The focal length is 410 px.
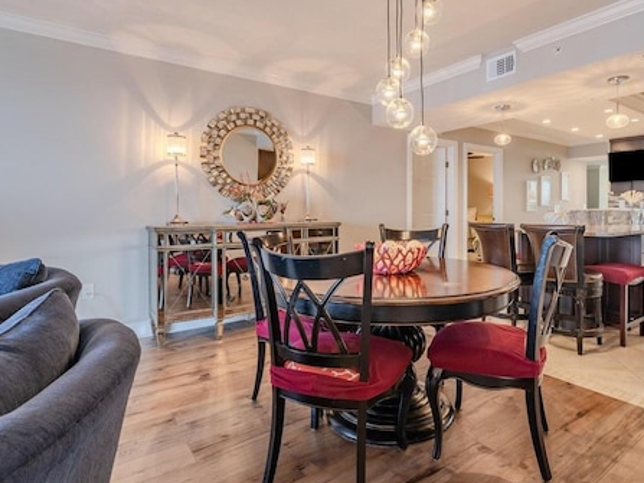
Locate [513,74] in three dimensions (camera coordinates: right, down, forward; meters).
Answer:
(1.65, -1.43, 3.23)

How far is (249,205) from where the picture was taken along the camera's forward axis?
397cm

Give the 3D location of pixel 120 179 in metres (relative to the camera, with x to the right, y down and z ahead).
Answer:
(-1.68, -0.54, 3.65)

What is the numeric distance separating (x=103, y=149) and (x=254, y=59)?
4.95ft

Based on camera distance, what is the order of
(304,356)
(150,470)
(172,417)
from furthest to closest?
(172,417) > (150,470) > (304,356)

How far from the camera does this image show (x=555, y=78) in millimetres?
2994

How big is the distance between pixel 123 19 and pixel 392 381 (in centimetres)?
321

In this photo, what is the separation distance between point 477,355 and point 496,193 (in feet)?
18.5

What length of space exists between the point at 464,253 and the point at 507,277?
4387 millimetres

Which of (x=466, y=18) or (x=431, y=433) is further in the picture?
(x=466, y=18)

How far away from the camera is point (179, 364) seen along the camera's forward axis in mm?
3111

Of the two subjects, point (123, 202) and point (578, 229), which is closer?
point (578, 229)

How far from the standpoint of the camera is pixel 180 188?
3894 mm

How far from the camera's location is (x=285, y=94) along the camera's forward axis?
4.28 metres

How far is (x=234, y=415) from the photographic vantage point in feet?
7.56

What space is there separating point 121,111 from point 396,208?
3119 mm

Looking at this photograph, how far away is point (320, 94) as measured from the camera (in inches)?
176

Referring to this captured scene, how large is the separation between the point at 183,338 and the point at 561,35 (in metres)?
3.94

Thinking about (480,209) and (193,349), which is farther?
(480,209)

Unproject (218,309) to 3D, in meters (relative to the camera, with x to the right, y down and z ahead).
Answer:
(-0.86, 0.57, 3.64)

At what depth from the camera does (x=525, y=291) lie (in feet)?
11.7

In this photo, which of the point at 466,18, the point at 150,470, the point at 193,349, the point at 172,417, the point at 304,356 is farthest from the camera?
the point at 193,349

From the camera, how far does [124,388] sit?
0.96m
